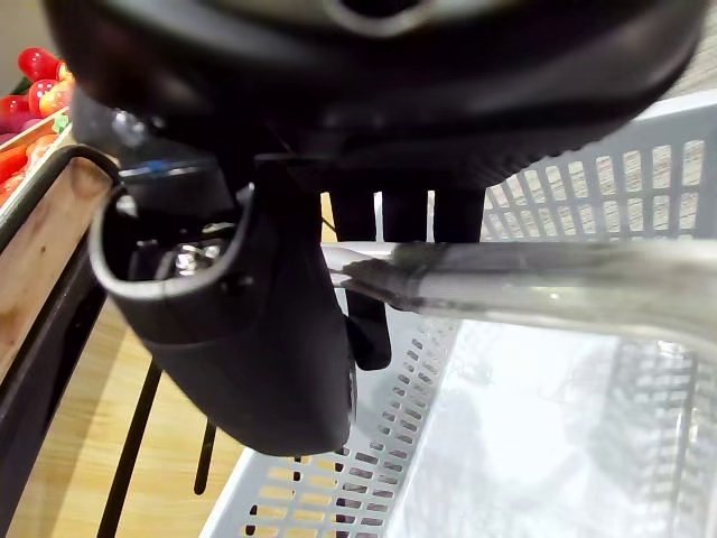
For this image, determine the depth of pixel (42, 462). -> 29.0 centimeters, roughly.
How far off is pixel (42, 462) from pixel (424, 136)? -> Somewhere around 42.1 centimeters.
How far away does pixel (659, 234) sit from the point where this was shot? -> I'd say 22.9 centimeters.
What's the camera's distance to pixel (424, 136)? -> It's 5.1 centimeters away.
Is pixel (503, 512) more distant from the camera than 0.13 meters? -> Yep
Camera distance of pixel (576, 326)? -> Maybe 7.0 centimeters.
